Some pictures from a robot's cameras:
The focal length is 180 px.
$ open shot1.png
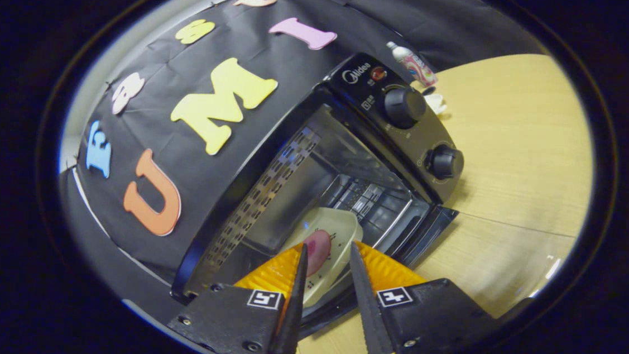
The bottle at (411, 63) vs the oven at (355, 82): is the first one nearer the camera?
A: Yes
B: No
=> B: No
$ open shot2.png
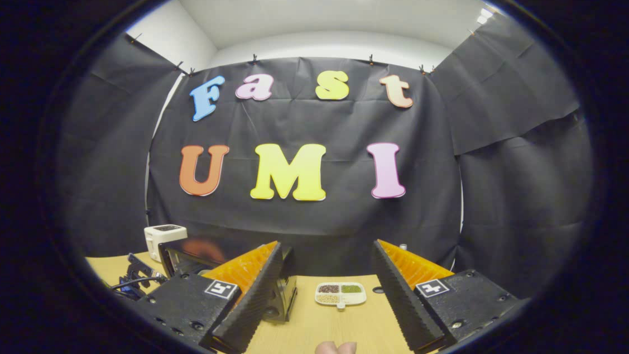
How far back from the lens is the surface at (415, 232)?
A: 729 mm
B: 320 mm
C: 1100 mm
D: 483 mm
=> A: 729 mm
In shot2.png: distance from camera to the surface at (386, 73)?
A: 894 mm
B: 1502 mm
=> A: 894 mm
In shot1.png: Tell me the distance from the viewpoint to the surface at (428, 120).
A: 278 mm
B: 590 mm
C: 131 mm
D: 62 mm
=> C: 131 mm
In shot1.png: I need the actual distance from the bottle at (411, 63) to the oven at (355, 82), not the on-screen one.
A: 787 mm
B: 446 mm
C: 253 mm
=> B: 446 mm
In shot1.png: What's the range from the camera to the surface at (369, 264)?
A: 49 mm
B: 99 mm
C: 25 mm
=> B: 99 mm
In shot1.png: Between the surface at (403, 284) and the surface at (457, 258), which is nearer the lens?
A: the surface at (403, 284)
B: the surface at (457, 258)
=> A: the surface at (403, 284)
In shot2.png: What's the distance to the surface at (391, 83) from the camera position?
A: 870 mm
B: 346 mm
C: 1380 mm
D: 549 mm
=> A: 870 mm
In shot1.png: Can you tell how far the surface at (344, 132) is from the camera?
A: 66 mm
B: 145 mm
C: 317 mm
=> B: 145 mm
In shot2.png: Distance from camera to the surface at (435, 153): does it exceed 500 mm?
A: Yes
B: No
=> A: Yes
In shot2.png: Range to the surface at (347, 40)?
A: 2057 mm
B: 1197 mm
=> B: 1197 mm
